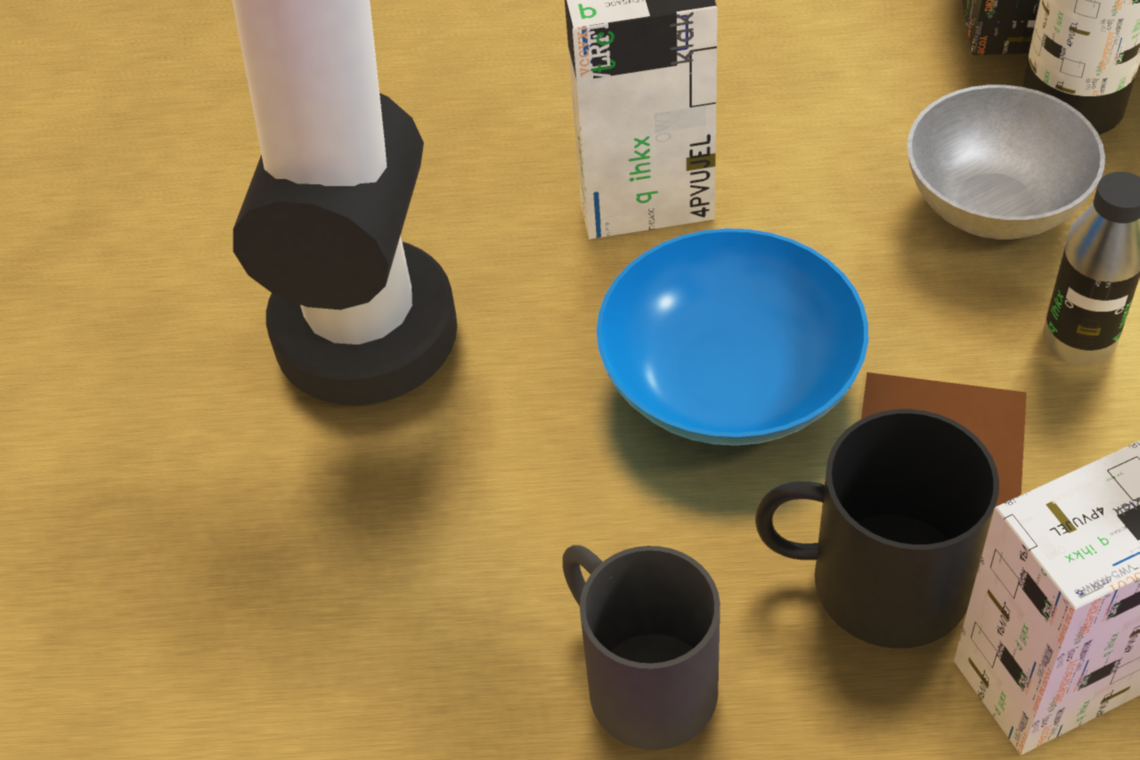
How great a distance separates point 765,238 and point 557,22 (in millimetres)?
321

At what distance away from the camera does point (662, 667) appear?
814 mm

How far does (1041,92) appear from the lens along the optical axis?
115.0cm

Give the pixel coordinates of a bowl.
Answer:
(732,335)

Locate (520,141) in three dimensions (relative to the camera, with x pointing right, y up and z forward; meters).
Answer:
(-0.037, 0.178, 1.195)

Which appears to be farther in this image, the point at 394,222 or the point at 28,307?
the point at 28,307

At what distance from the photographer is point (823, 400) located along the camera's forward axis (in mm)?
1005

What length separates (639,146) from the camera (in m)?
1.066

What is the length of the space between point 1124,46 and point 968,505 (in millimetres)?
385

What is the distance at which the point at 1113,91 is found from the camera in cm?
113.0

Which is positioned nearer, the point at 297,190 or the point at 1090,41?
the point at 297,190

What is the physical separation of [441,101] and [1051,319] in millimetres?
487

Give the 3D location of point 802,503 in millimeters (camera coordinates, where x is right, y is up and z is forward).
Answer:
(143, -76, 983)

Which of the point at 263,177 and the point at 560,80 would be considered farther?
the point at 560,80

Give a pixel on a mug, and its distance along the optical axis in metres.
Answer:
(899, 501), 0.957 metres

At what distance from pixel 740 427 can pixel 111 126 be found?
55.9cm

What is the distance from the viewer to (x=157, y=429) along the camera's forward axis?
1.049 metres

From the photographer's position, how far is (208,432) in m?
1.045

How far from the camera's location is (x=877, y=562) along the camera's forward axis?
85.4 centimetres
